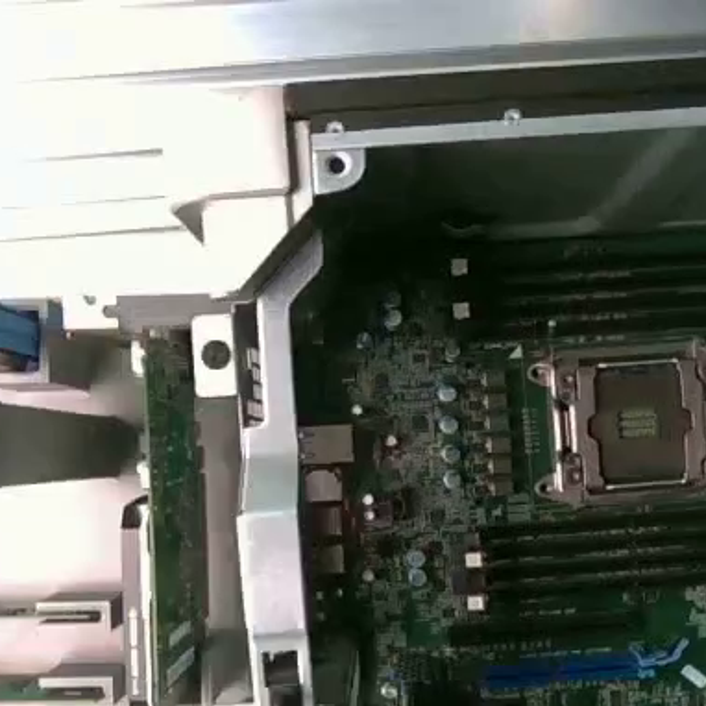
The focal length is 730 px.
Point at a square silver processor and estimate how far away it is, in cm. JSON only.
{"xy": [636, 411], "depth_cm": 34.8}
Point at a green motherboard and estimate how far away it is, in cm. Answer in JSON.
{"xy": [632, 498], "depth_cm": 34.9}
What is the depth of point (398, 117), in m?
0.22
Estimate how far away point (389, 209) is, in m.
0.30
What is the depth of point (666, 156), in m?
0.26
